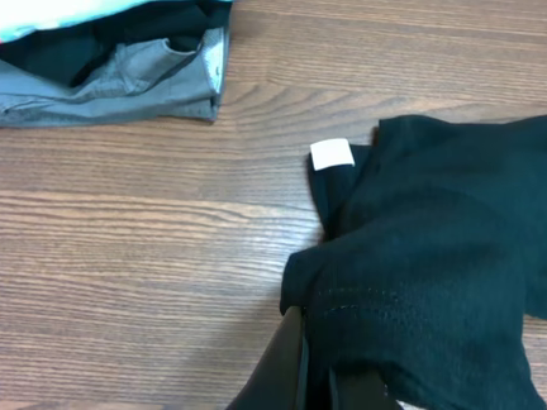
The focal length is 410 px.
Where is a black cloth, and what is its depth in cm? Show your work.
Location: (60, 53)
Opposite edges: (20, 68), (227, 15)
Apparent span = sqrt((227 - 20)^2 + (68 - 15)^2) = 214 px
True span ≈ 17.5 cm
Distance = focal length * true span / apparent span = 410 * 17.5 / 214 = 33.5 cm
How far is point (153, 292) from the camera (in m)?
0.336
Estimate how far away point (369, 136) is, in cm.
40.1
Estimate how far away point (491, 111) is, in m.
0.424
